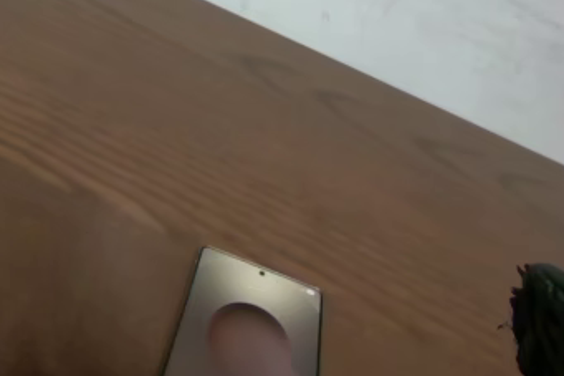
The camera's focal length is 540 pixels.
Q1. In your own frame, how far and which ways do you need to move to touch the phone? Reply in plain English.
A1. 1 mm right, 158 mm down and 117 mm forward in the gripper frame.

